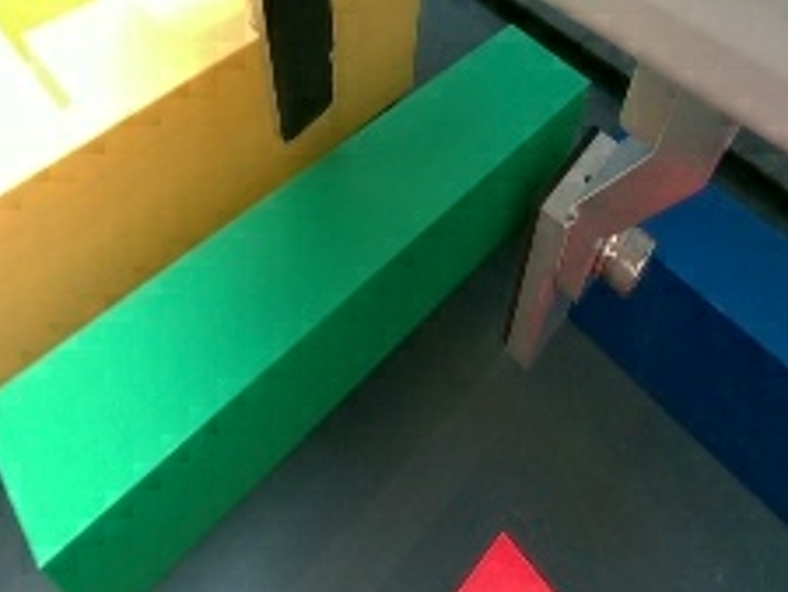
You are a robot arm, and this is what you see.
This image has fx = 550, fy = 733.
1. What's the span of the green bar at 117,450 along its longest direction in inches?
Maybe 7.7 in.
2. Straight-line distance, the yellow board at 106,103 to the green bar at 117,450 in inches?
Around 2.9 in, point to point.
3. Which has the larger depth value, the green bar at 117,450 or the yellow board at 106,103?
The yellow board is further.
